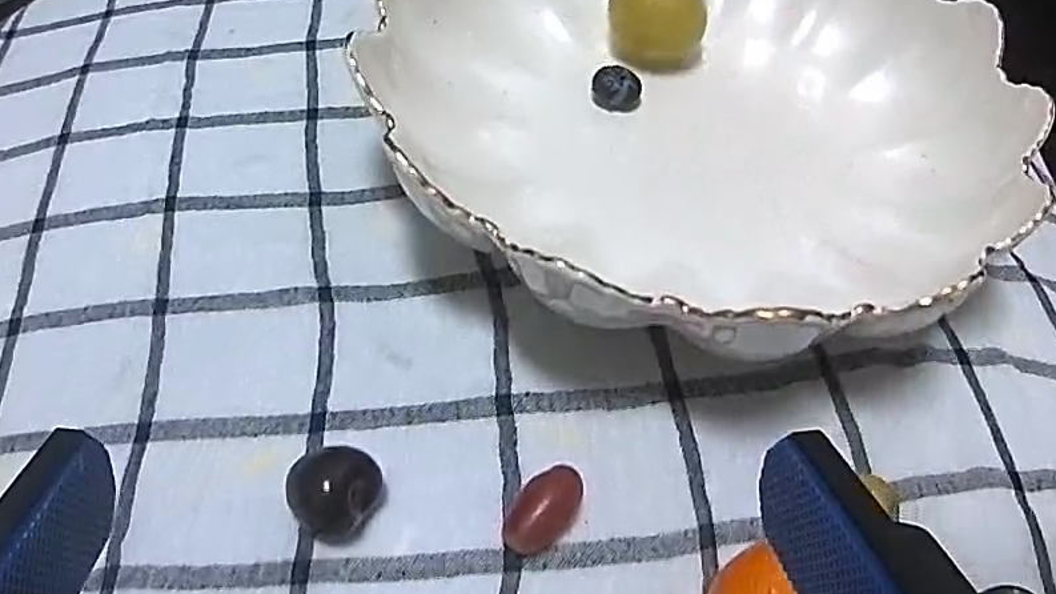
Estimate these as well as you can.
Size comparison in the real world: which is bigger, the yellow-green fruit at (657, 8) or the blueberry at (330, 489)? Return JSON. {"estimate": "yellow-green fruit"}
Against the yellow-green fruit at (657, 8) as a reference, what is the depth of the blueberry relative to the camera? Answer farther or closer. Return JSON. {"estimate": "closer"}
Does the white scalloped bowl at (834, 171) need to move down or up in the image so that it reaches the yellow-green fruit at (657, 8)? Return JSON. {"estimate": "up"}
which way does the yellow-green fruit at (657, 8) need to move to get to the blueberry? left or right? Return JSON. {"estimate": "left"}
